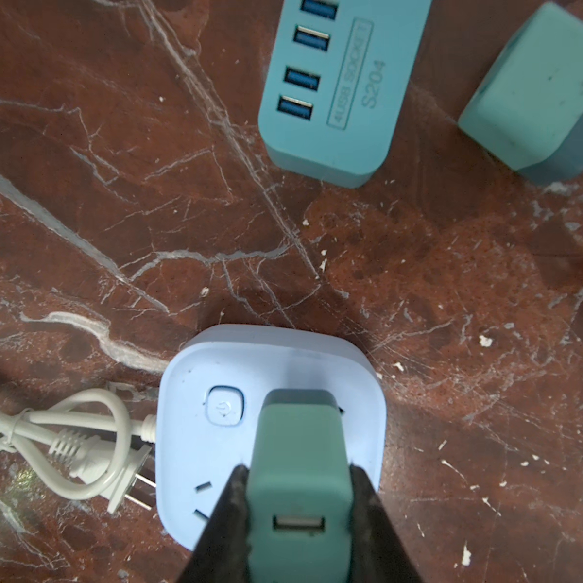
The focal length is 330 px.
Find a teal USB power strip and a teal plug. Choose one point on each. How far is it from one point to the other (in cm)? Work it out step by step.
Teal USB power strip: pixel (346, 45), depth ~ 11.5 cm
Teal plug: pixel (563, 83), depth ~ 11.7 cm
Difference across the image ~ 7.8 cm
Depth difference = 11.7 - 11.5 = 0.2 cm
Total distance = sqrt(difference across the image**2 + depth difference**2) = sqrt(7.8**2 + 0.2**2) = 7.8 cm
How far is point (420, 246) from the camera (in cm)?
15.4
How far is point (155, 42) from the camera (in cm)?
14.6
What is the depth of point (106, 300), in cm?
16.6
